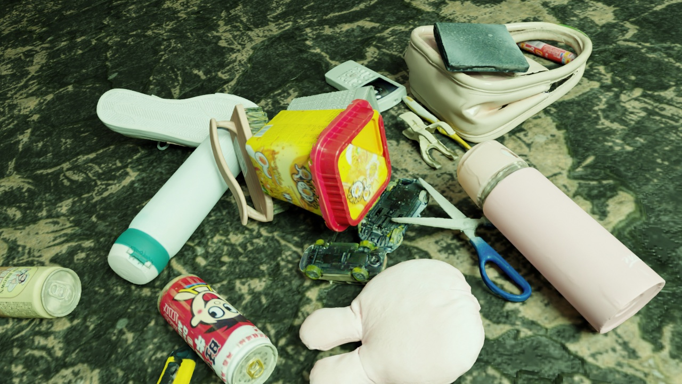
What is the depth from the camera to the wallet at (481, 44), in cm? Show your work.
Edges: (437, 48), (520, 49)
Physical size across the view ≈ 10.3 cm
Size in the image = sqrt((520 - 437)^2 + (49 - 48)^2) = 83 px
Focal length ≈ 490 px
Distance from the camera = focal length * physical size / size in the image = 490 * 10.3 / 83 = 60.8 cm
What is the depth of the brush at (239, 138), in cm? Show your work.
Edges: (237, 104), (252, 218)
Physical size across the view ≈ 14.2 cm
Size in the image = sqrt((252 - 237)^2 + (218 - 104)^2) = 115 px
Distance from the camera = focal length * physical size / size in the image = 490 * 14.2 / 115 = 60.5 cm
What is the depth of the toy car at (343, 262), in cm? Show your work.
Edges: (300, 261), (386, 262)
Physical size across the view ≈ 8.9 cm
Size in the image = sqrt((386 - 300)^2 + (262 - 261)^2) = 86 px
Distance from the camera = focal length * physical size / size in the image = 490 * 8.9 / 86 = 50.7 cm
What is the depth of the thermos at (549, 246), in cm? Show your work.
Edges: (473, 147), (637, 312)
Physical size across the view ≈ 21.6 cm
Size in the image = sqrt((637 - 473)^2 + (312 - 147)^2) = 233 px
Distance from the camera = focal length * physical size / size in the image = 490 * 21.6 / 233 = 45.4 cm
